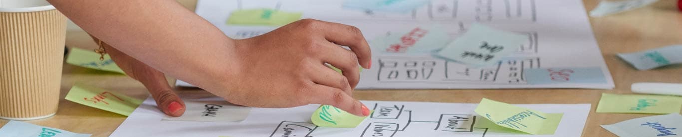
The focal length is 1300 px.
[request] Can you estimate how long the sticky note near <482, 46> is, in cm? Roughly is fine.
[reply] 10cm
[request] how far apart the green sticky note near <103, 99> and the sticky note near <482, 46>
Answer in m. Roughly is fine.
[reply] 0.40m
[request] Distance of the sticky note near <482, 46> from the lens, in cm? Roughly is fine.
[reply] 132cm
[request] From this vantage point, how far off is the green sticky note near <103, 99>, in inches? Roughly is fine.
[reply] 45in
